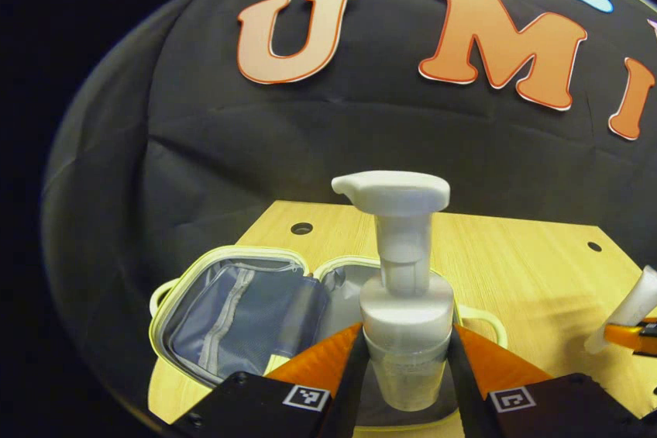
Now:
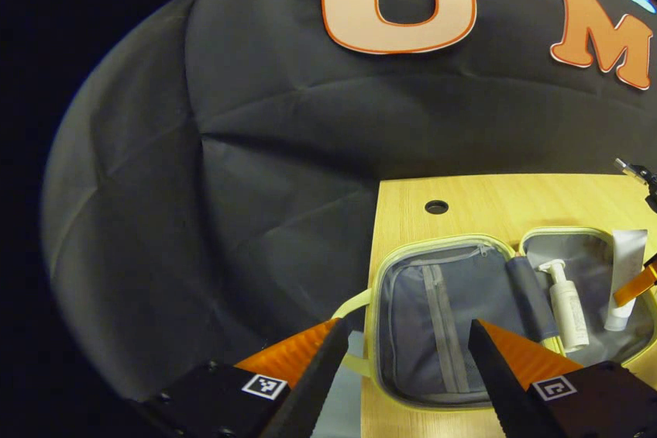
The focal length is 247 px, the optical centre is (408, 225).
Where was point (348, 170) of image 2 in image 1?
[248, 186]
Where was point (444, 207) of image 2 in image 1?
[309, 230]
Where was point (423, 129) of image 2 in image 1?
[299, 153]
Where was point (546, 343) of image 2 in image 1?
[271, 359]
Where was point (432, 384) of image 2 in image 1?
[192, 355]
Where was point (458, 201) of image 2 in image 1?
[324, 226]
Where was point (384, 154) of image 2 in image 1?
[271, 175]
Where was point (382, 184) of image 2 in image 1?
[275, 202]
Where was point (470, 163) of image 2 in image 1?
hidden
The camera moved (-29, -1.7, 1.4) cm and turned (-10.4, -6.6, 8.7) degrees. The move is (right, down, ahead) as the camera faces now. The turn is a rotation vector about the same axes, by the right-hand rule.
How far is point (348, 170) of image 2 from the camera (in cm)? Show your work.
Match in image 1: (248, 186)
Lens distortion: too large to triangulate
Estimated depth: about 65.4 cm
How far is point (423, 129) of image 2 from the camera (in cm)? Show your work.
Match in image 1: (299, 153)
Lens distortion: too large to triangulate
Estimated depth: about 55.1 cm
